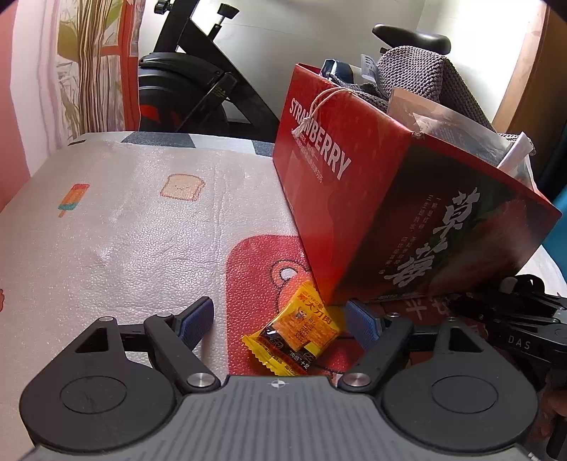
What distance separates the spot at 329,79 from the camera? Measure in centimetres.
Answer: Around 18.9 cm
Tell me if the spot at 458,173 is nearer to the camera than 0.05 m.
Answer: No
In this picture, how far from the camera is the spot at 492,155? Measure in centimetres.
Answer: Around 16.4 cm
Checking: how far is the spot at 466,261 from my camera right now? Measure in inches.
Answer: Around 6.7 in
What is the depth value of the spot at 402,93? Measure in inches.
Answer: Around 5.0 in
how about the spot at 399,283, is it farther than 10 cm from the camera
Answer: Yes
